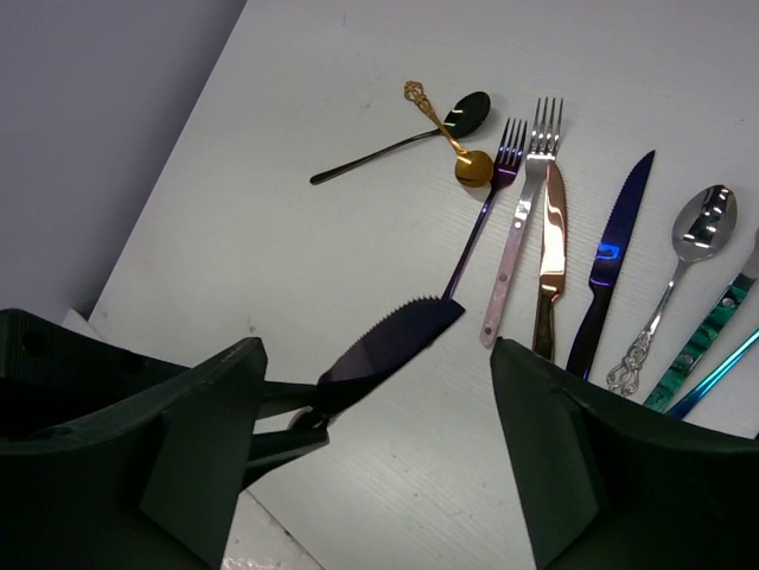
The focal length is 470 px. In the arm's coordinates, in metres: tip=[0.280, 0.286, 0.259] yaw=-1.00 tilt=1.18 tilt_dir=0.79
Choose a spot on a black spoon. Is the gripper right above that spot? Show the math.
Black spoon: at (467, 114)
Going straight down, the gripper lands at: (530, 386)
Offset right in the image ≈ -0.030 m
Offset up in the image ≈ 0.240 m
Image right, in the arm's axes = (cos(yaw), sin(yaw)) = (cos(-1.00), sin(-1.00)) = (0.540, -0.841)
Image up, in the arm's axes = (-sin(yaw), cos(yaw)) = (0.841, 0.540)
Move = offset right · image right + offset up · image up = -0.030 · (0.540, -0.841) + 0.240 · (0.841, 0.540) = (0.186, 0.155) m
Goal = tip + move = (0.280, 0.286) + (0.186, 0.155) = (0.466, 0.441) m
Length of the move = √(0.186² + 0.155²) = 0.242 m
Lined up (within 0.02 m)? 0.242 ≥ 0.02, so no
